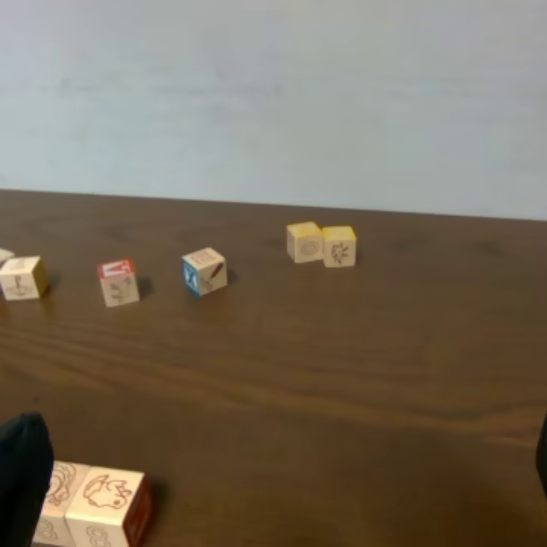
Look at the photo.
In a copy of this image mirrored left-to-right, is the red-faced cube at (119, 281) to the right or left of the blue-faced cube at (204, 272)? Right
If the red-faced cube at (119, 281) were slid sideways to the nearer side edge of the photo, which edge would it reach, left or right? Left
